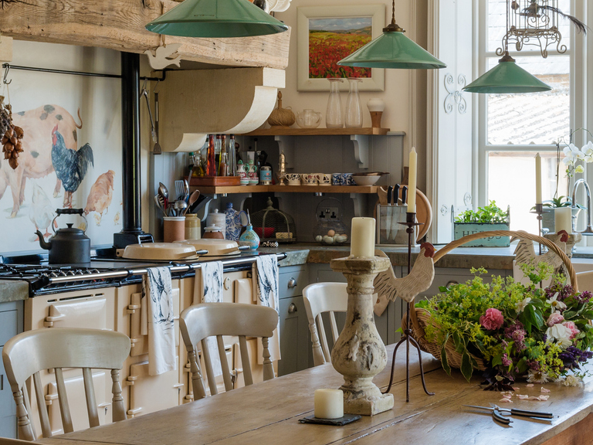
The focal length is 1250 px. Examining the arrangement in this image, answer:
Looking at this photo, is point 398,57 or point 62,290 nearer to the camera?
point 398,57

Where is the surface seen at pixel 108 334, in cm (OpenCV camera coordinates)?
(-54, 32, 367)

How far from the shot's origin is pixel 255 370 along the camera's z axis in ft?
19.6

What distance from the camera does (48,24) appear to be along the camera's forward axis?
5.66m

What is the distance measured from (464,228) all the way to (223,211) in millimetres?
1531

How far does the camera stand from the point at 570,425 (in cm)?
324

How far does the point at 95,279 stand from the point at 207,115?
1795mm

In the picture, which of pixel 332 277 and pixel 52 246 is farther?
pixel 332 277

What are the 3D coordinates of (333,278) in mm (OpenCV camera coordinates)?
(222, 331, 7487)

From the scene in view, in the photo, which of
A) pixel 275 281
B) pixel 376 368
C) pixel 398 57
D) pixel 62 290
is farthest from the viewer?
pixel 275 281

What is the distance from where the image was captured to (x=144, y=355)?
19.8 ft

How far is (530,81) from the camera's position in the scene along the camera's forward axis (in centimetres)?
446

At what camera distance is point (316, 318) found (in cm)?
472

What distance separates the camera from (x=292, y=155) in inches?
321

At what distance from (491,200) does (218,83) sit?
6.48 ft

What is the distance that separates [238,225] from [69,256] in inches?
61.9

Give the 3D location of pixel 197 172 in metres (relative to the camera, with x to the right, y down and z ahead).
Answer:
(-0.60, -0.30, 7.64)

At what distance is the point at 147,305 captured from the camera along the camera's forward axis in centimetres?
599

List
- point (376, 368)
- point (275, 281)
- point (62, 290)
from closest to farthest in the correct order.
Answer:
point (376, 368) → point (62, 290) → point (275, 281)

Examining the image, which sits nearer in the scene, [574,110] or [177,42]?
[177,42]

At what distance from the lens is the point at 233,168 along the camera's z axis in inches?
309

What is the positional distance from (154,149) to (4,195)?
1265mm

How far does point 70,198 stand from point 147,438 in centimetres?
386
